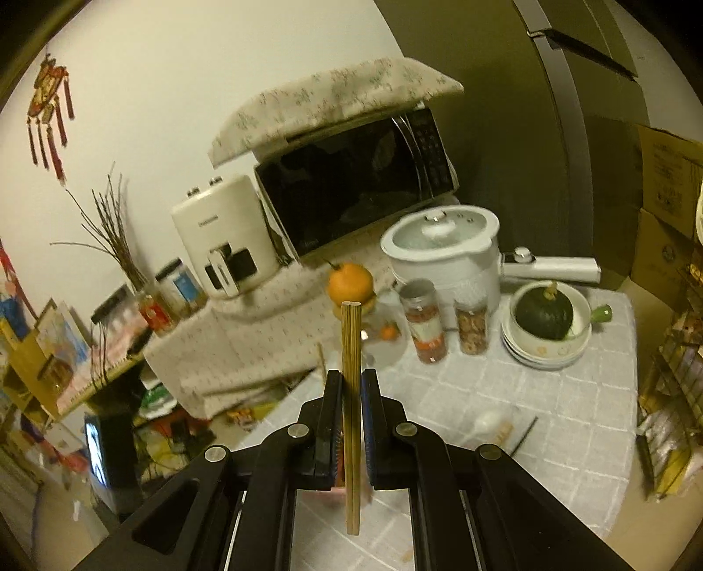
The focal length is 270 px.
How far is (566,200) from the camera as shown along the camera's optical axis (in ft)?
1.509

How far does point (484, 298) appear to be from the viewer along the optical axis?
1.267ft

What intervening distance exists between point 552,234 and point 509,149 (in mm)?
258

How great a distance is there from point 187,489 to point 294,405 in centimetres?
48.2

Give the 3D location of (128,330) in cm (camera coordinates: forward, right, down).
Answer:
(72.7, -81.5, 7.8)

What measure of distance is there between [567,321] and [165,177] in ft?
3.620

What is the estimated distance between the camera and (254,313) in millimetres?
681

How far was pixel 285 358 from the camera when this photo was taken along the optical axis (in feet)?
2.399

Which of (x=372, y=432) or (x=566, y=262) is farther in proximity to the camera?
(x=566, y=262)

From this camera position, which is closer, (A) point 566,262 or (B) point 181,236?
(A) point 566,262

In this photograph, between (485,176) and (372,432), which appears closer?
(372,432)

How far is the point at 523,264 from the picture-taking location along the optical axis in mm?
419

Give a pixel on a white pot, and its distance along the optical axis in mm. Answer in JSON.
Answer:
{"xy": [444, 255], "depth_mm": 401}

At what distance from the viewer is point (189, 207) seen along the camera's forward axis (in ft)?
1.744

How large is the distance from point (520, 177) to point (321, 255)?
586 mm

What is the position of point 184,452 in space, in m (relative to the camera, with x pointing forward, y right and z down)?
(0.699, -0.576, 0.490)

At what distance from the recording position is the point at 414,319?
420mm

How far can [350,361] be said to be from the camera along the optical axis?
0.119 m

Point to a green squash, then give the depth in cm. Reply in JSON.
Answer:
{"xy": [545, 316], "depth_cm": 32.6}
